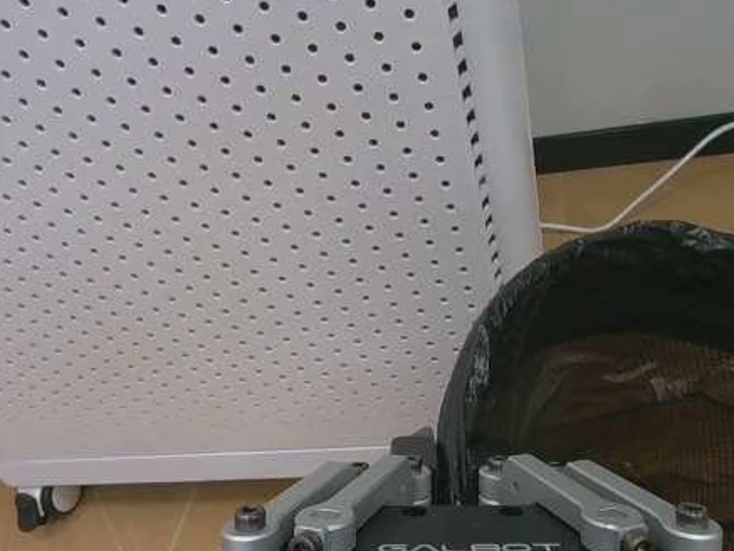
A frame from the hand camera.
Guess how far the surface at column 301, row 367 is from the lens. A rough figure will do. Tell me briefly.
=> Measured from the camera, the surface at column 301, row 367 is 50 centimetres away.
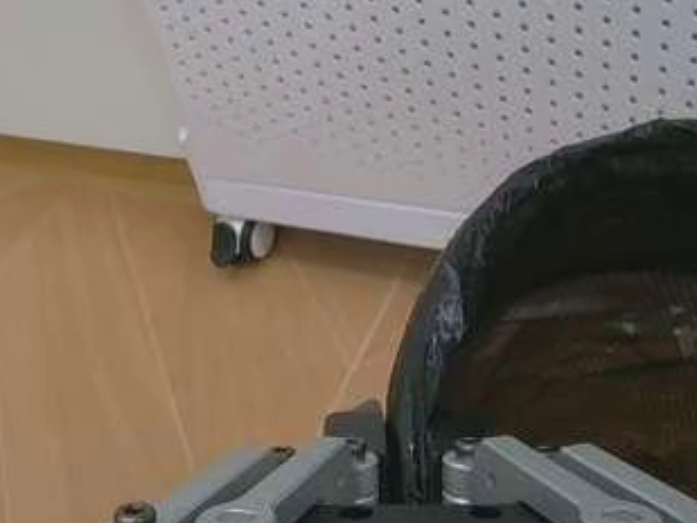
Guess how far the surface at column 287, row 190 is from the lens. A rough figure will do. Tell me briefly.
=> Measured from the camera, the surface at column 287, row 190 is 75 centimetres away.
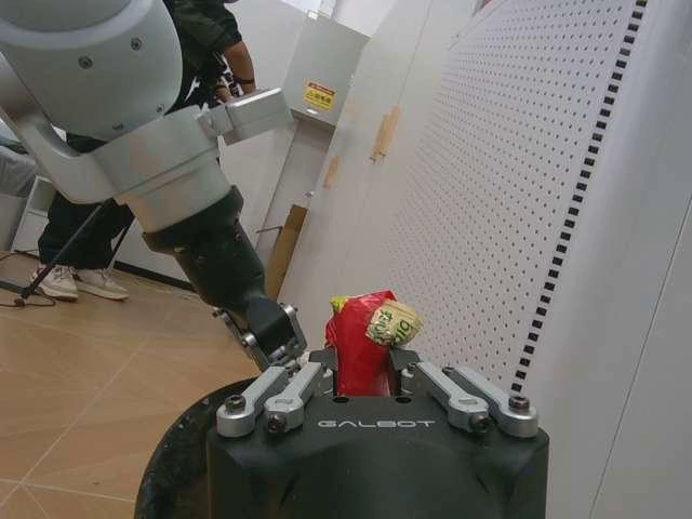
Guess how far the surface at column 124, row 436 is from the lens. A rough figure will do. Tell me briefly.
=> Measured from the camera, the surface at column 124, row 436 is 88 centimetres away.
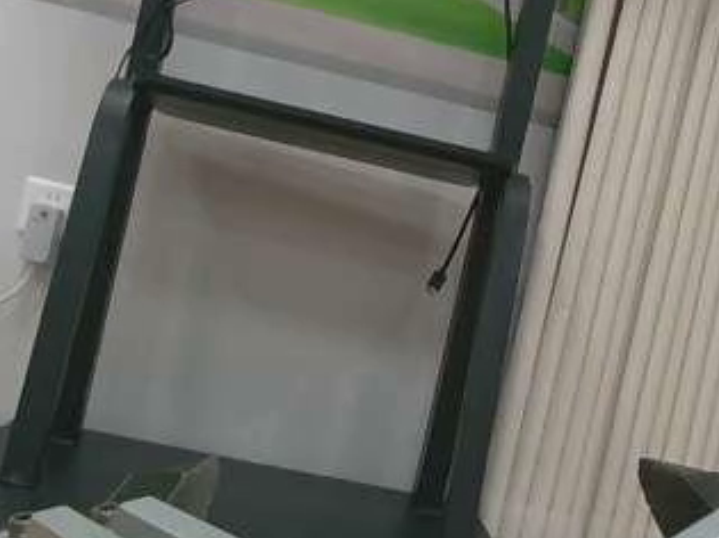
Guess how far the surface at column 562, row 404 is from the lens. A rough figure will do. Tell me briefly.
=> Measured from the camera, the surface at column 562, row 404 is 129 centimetres away.
